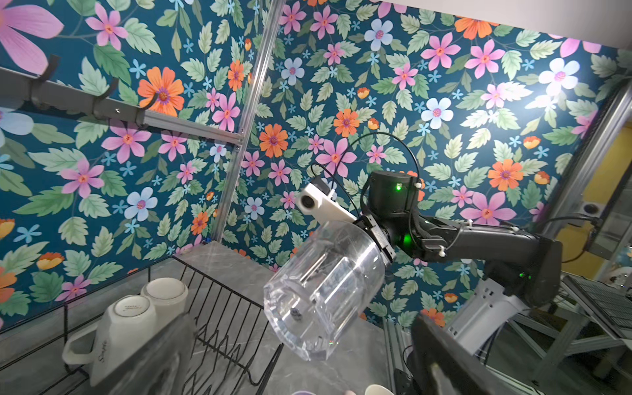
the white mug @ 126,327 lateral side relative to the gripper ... Left
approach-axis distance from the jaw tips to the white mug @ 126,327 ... 15.1 cm
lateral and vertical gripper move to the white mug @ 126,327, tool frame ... 26.7 cm to the left; 22.0 cm down
